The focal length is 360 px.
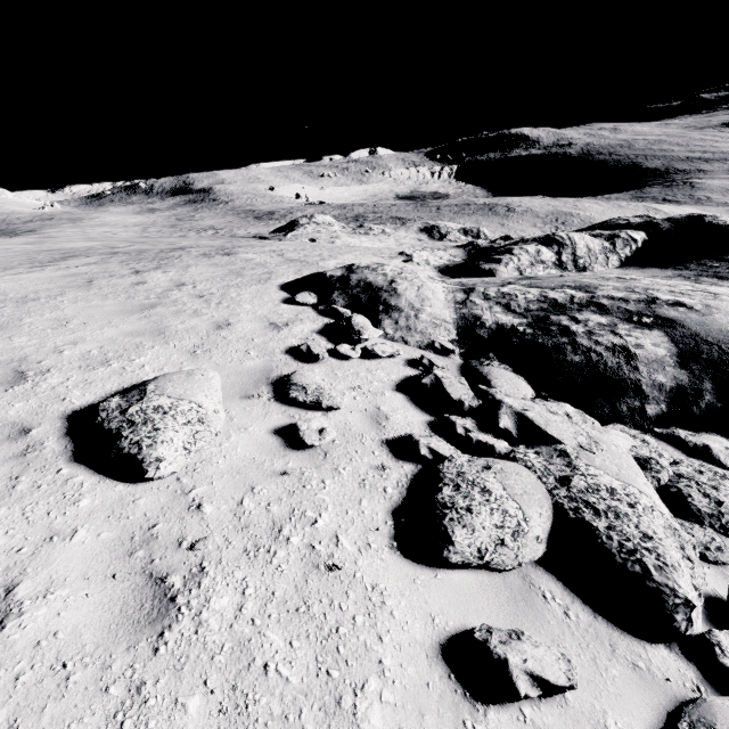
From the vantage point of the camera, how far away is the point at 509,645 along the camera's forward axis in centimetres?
270

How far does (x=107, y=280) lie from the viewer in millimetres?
9844

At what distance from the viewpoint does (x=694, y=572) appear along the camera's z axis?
372 centimetres

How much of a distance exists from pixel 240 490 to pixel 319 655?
5.59ft

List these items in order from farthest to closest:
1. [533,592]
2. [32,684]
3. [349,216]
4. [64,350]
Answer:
[349,216], [64,350], [533,592], [32,684]

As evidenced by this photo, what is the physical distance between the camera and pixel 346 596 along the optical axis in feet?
9.82

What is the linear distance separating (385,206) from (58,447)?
7071 centimetres

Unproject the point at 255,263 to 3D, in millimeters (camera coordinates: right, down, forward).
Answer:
(-4306, -3991, 14430)

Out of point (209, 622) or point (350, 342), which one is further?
point (350, 342)

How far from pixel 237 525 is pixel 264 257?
14.7 m

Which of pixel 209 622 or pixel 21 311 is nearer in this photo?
pixel 209 622

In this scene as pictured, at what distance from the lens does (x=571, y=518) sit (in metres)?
3.89

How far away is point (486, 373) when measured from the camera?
23.5ft

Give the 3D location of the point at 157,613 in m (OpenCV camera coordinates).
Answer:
(-1.50, 1.81, 2.64)

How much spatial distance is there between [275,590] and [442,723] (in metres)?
1.45

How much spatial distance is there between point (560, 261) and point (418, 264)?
747 centimetres

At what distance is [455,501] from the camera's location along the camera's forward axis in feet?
12.3

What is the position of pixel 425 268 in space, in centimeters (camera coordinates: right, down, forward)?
(347, -548, 2077)

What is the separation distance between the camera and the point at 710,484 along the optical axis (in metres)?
4.80

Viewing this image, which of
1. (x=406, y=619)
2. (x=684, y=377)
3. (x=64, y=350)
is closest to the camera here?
(x=406, y=619)

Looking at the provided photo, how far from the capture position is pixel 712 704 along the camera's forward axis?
2.66 m

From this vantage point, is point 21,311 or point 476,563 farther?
point 21,311

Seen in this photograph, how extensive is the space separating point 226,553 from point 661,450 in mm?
6388
